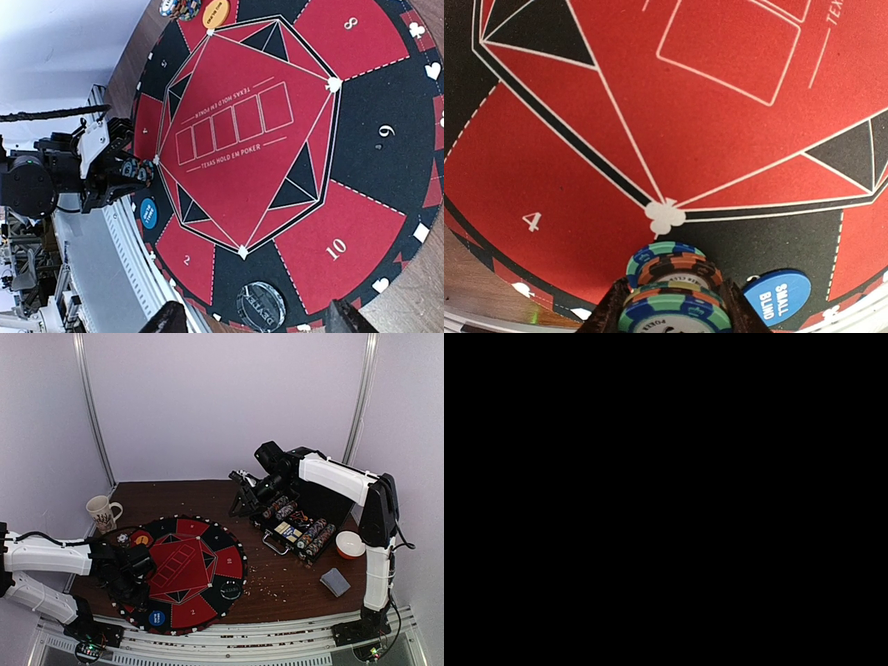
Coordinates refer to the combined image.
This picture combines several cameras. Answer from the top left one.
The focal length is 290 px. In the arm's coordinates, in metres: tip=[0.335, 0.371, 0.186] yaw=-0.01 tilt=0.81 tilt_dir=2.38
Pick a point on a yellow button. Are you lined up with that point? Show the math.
Yellow button: pixel (215, 12)
Going straight down, the gripper lands at: (376, 239)
Error right in the image ≈ -0.183 m
Error up in the image ≈ 0.286 m
Image right, in the arm's axes = (cos(yaw), sin(yaw)) = (cos(-0.01), sin(-0.01)) = (1.000, -0.010)
Image up, in the arm's axes = (-sin(yaw), cos(yaw)) = (0.010, 1.000)
Move = error right × image right + error up × image up = -0.183 × (1.000, -0.010) + 0.286 × (0.010, 1.000) = (-0.180, 0.288) m
New position = tip + move = (0.335, 0.371) + (-0.180, 0.288) = (0.155, 0.659) m
Length of the move = √((-0.180)² + 0.288²) = 0.340 m
Lined up (within 0.02 m)? 0.340 ≥ 0.02, so no
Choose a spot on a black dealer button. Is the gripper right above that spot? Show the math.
Black dealer button: pixel (260, 308)
Going straight down, the gripper lands at: (376, 239)
Error right in the image ≈ -0.122 m
Error up in the image ≈ -0.085 m
Image right, in the arm's axes = (cos(yaw), sin(yaw)) = (cos(-0.01), sin(-0.01)) = (1.000, -0.010)
Image up, in the arm's axes = (-sin(yaw), cos(yaw)) = (0.010, 1.000)
Move = error right × image right + error up × image up = -0.122 × (1.000, -0.010) + (-0.085) × (0.010, 1.000) = (-0.123, -0.084) m
New position = tip + move = (0.335, 0.371) + (-0.123, -0.084) = (0.212, 0.287) m
Length of the move = √((-0.123)² + (-0.084)²) = 0.149 m
Lined up (within 0.02 m)? 0.149 ≥ 0.02, so no
